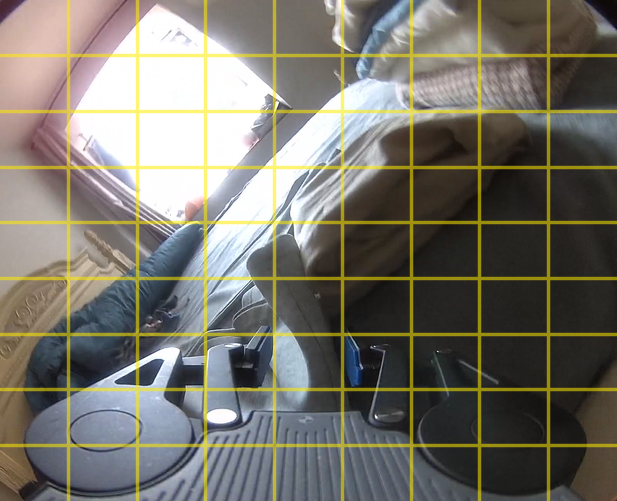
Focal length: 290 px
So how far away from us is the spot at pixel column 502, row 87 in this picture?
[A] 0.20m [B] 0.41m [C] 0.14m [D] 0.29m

[A]

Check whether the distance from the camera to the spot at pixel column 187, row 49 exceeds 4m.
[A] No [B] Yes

[A]

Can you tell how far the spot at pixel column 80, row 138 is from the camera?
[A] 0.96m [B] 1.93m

[B]

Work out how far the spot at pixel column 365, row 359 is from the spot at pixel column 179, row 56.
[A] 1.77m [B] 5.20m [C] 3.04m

[C]

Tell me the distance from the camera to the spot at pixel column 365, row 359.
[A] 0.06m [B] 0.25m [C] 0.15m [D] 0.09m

[D]

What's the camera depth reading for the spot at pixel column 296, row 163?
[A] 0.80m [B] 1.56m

[A]

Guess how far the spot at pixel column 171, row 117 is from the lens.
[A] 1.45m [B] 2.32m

[B]

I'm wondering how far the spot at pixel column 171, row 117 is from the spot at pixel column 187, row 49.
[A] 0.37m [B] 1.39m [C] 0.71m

[C]

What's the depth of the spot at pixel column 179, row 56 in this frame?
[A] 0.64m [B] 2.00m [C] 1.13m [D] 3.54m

[B]

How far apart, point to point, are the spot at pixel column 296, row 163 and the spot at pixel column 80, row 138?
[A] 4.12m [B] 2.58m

[B]

